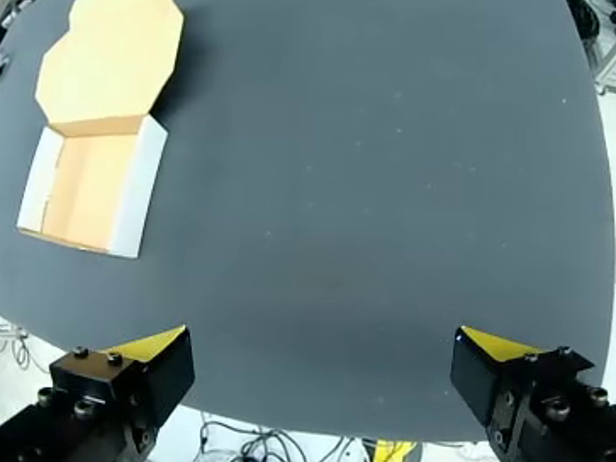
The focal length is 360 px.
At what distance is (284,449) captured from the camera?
894mm

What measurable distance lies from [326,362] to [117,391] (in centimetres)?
23.3

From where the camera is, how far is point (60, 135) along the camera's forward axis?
40.0cm

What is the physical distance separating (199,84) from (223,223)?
16.7 centimetres

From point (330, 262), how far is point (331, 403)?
12.1 cm

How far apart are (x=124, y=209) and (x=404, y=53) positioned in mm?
317

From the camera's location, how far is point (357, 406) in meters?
0.271

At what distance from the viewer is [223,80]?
357mm

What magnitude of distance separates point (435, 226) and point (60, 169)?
0.467m

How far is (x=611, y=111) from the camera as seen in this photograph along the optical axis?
883mm

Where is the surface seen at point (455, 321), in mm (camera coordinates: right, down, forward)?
(118, 75, 265)

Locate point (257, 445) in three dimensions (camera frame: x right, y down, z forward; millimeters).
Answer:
(-155, 631, 908)

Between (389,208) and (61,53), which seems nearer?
(389,208)

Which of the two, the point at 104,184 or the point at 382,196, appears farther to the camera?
the point at 104,184

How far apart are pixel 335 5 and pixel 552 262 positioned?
1.139 feet

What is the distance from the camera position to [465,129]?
0.290 metres

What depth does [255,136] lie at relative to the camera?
13.15 inches

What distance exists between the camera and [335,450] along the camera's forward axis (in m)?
0.880

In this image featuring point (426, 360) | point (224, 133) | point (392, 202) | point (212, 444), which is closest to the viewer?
point (426, 360)

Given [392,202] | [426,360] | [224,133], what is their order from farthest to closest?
1. [224,133]
2. [392,202]
3. [426,360]

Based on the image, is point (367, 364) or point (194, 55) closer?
point (367, 364)

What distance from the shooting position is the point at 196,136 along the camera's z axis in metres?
0.350

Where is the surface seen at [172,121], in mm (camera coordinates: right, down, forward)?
(-151, -119, 362)
